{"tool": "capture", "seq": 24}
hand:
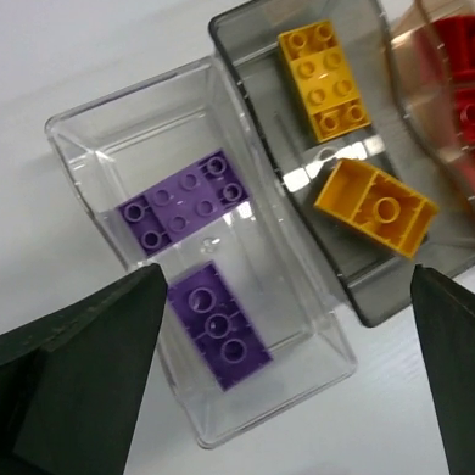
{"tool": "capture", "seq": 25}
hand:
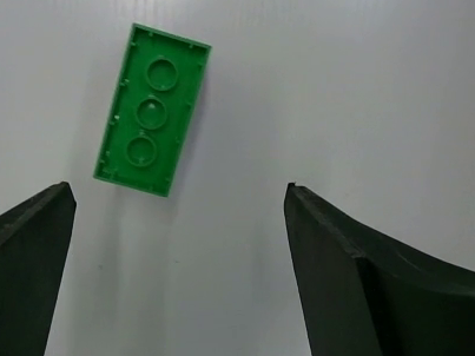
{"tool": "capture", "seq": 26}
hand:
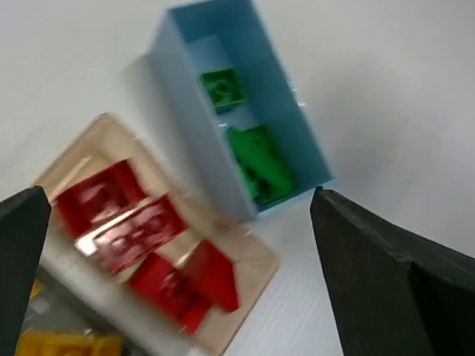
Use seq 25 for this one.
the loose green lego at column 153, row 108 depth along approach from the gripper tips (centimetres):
4.8
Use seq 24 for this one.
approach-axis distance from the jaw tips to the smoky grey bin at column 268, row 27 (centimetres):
14.8
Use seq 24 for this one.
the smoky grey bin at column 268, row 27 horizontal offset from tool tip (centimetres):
1.2 to the left
